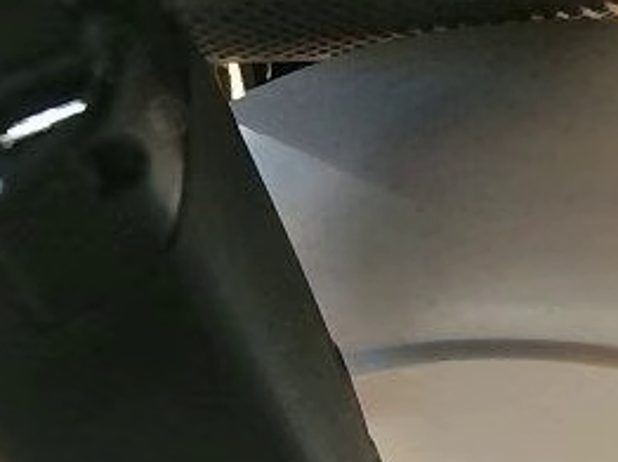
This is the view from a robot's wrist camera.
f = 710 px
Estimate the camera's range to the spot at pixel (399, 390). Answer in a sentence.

The range from the camera to the spot at pixel (399, 390) is 10.1cm.

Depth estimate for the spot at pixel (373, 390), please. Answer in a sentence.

In camera coordinates, the spot at pixel (373, 390) has a depth of 10.2cm.

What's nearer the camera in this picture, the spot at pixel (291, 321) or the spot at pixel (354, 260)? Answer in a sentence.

In this photo, of the spot at pixel (291, 321) and the spot at pixel (354, 260), the one closer to the camera is the spot at pixel (291, 321).

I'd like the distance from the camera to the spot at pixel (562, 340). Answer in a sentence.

From where the picture was taken, the spot at pixel (562, 340) is about 8.7cm away.

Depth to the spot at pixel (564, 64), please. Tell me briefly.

The camera depth at the spot at pixel (564, 64) is 8.2cm.

